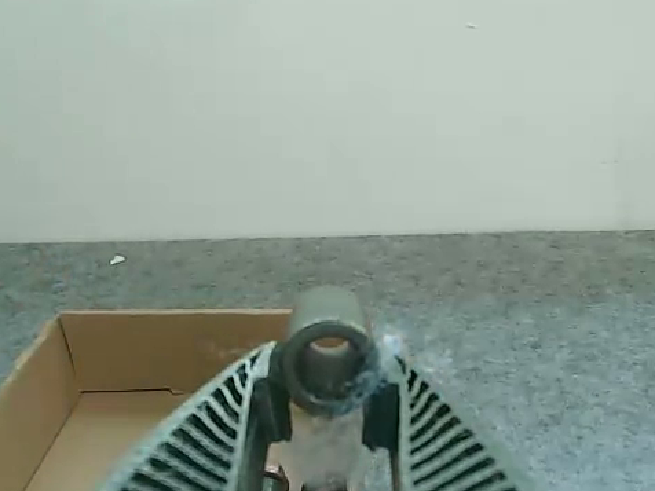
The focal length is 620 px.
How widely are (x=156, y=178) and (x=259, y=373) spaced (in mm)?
371

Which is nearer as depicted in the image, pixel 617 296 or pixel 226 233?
pixel 617 296

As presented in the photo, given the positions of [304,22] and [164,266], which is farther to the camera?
[164,266]

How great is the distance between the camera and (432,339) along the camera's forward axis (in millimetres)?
357

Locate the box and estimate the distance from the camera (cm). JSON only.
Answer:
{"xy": [171, 321], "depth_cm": 31.0}

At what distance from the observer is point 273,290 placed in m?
0.412

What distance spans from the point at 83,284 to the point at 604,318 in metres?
0.341

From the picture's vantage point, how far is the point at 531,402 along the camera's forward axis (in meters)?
0.309

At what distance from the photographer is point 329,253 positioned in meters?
0.451

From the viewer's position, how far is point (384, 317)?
1.246ft

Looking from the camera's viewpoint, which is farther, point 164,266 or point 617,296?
point 164,266

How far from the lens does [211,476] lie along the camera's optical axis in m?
0.092

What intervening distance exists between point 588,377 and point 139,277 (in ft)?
0.970

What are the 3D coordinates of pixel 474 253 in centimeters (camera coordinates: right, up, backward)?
(10.5, -0.6, -43.9)

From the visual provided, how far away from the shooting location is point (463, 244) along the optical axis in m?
0.452

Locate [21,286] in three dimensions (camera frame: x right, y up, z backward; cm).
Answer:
(-20.8, -2.8, -43.7)

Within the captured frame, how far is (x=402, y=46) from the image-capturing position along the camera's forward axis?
0.405 meters

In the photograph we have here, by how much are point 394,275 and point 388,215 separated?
0.062m
